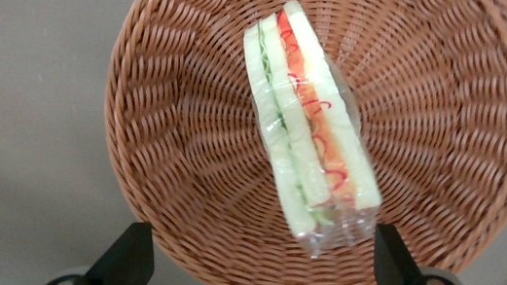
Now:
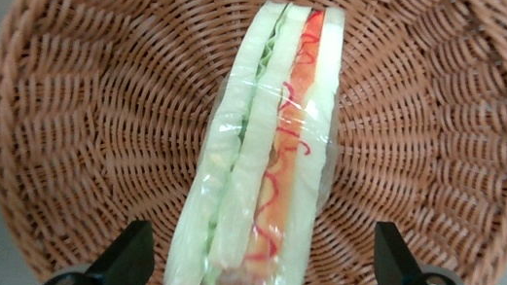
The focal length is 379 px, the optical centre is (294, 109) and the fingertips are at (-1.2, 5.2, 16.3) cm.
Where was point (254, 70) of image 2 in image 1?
[265, 80]
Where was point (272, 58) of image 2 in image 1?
[271, 64]
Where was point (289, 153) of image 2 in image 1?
[318, 114]
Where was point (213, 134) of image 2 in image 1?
[266, 135]
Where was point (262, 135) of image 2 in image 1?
[294, 115]
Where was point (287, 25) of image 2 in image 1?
[267, 36]
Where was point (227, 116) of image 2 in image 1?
[267, 119]
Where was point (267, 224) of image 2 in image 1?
[330, 164]
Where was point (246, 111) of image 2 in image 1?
[276, 108]
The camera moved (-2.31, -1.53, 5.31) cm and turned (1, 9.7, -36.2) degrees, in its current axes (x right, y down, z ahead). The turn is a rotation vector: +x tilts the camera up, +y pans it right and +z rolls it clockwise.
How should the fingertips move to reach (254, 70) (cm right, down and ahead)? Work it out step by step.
In image 1: (265, 80)
Lens distortion: small
With the camera's turn undone = (265, 80) rotated by (-1, -9.7, 36.2) degrees = (225, 54)
Disparity in x = 225 - 254 = -29 px
Pixels from centre = 225 - 294 = -69 px
Depth = (focal length * move right - pixels from centre * move ahead) / disparity = (379 * (-2.31) - (-69) * 5.31) / (-29) = (-875.49 - (-366.39)) / (-29) = -509.1 / (-29) = 17.6 cm
Right of the camera = (x - centre x) * depth / focal length = (254 - 294) * 17.6 / 379 = -1.9 cm
Down from the camera = (y - centre y) * depth / focal length = (70 - 109) * 17.6 / 379 = -1.8 cm
Offset = (right, down, depth) - fingertips = (-1.9, -1.8, 17.6) - (-1.2, 5.2, 16.3) = (-0.7, -7.0, 1.3) cm
Between the fingers? no
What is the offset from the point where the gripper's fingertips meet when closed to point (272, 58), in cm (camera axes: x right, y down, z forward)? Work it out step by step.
In image 1: (271, 64)
Lens distortion: small
With the camera's turn undone = (271, 64) rotated by (-1, -9.7, 36.2) degrees = (240, 45)
Disparity in x = 240 - 272 = -32 px
Pixels from centre = 240 - 294 = -54 px
Depth = (focal length * move right - pixels from centre * move ahead) / disparity = (379 * (-2.31) - (-54) * 5.31) / (-32) = (-875.49 - (-286.74)) / (-32) = -588.75 / (-32) = 18.4 cm
Right of the camera = (x - centre x) * depth / focal length = (272 - 294) * 18.4 / 379 = -1.1 cm
Down from the camera = (y - centre y) * depth / focal length = (58 - 109) * 18.4 / 379 = -2.5 cm
Offset = (right, down, depth) - fingertips = (-1.1, -2.5, 18.4) - (-1.2, 5.2, 16.3) = (0.1, -7.7, 2.1) cm
Between the fingers? no
